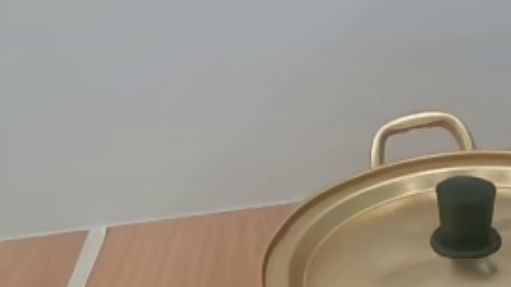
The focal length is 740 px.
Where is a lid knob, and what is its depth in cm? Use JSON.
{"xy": [466, 235], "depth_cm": 27.7}
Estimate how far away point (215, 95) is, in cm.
46.3
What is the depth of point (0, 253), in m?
0.480
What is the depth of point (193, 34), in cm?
44.2
